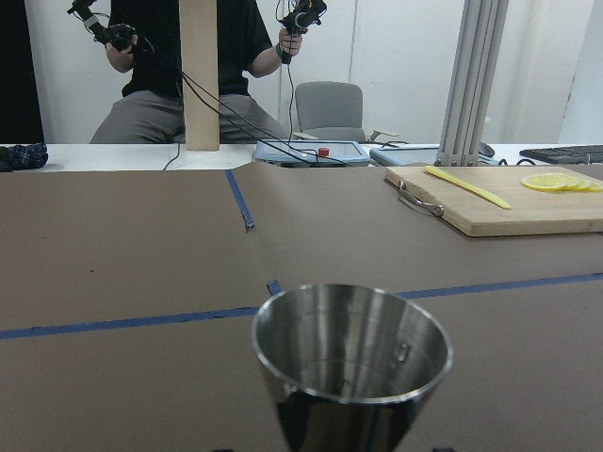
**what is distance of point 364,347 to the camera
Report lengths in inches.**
5.1 in

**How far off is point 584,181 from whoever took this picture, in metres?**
0.629 m

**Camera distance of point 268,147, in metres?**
1.205 m

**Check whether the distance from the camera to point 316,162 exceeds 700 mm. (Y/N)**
Y

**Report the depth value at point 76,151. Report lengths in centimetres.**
117.3 cm

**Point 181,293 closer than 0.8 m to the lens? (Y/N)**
Y

